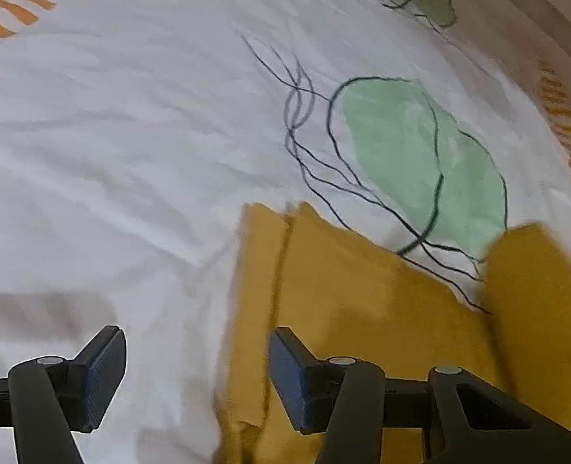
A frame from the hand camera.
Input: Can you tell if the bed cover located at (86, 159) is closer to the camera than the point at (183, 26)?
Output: Yes.
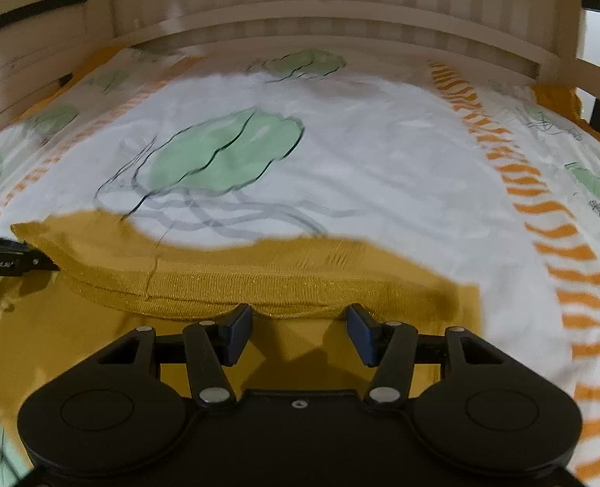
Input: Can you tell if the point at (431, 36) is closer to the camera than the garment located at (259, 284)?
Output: No.
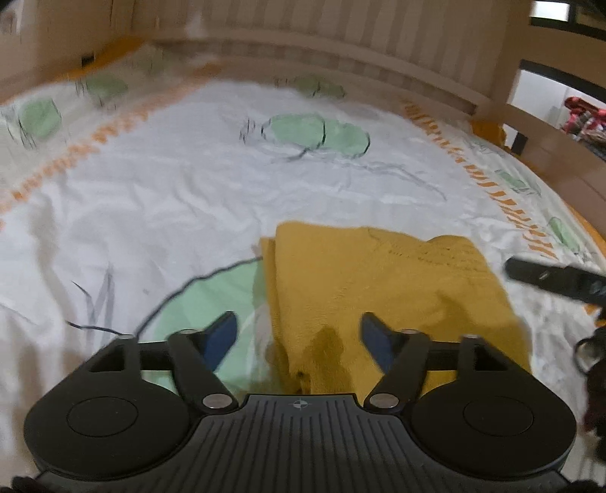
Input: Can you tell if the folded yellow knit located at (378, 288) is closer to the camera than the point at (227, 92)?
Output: Yes.
